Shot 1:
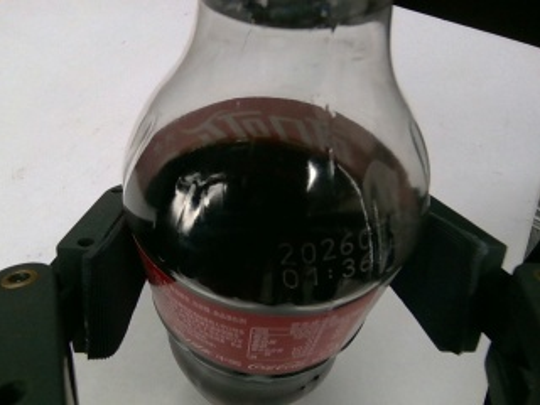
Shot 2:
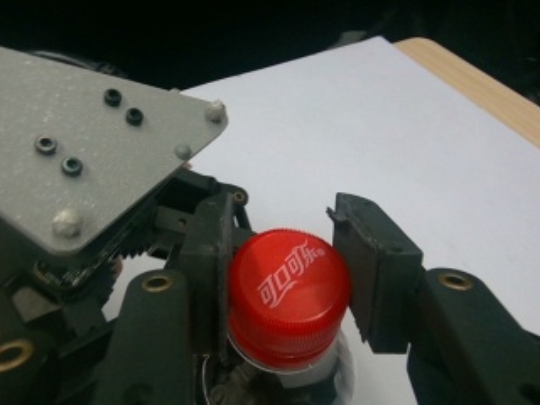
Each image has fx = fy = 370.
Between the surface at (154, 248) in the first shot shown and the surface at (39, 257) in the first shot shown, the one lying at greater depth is the surface at (39, 257) in the first shot shown.
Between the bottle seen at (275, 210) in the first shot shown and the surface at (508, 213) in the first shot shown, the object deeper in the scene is the surface at (508, 213) in the first shot shown.
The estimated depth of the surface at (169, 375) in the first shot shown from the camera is 16.3 cm.
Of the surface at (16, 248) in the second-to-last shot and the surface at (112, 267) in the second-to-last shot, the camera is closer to the surface at (112, 267) in the second-to-last shot.
